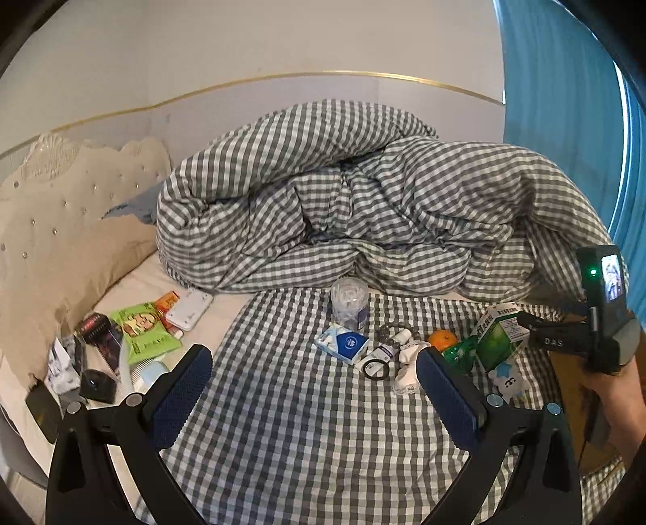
(1) Estimate the distance from the camera to the tissue pack near (341,343). Use millimeters.
Solution: 386
(2) Estimate the distance from the camera to the cluttered checked bedsheet near (283,424). Use millimeters.
Solution: 287
(3) Estimate the distance from the camera to the surface at (292,80). Use millimeters.
Solution: 964
